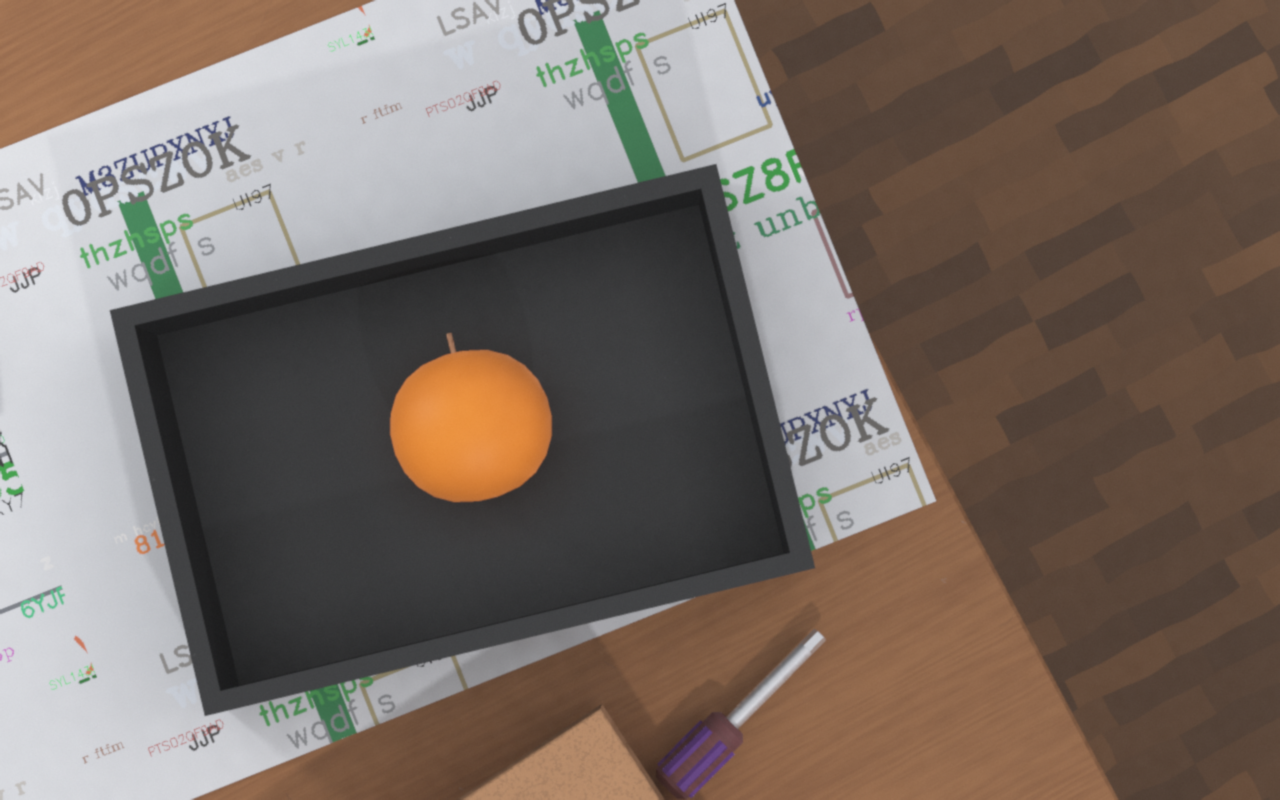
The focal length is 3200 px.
Is the screwdriver seen at (723,730) less than 4 meters from the camera?
a) Yes
b) No
=> a)
Is the surface at (699,168) less than 3.5 meters from the camera?
a) Yes
b) No
=> a)
Is the surface at (539,533) less than 3.1 meters from the camera?
a) Yes
b) No
=> a)
